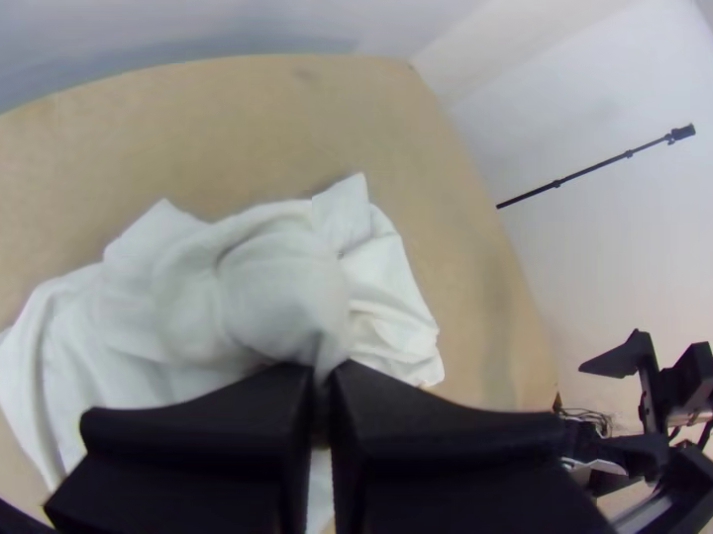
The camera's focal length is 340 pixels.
Question: Who's farther from the camera here, the surface at (146, 111) or the surface at (473, 325)?
Answer: surface at (473, 325)

Question: Work out whether the surface at (126, 76) or the surface at (570, 120) is the more distant one.
Answer: surface at (570, 120)

Question: Give me the range from the camera to the surface at (566, 150). [mm] Roughly is fine.
Answer: 1428

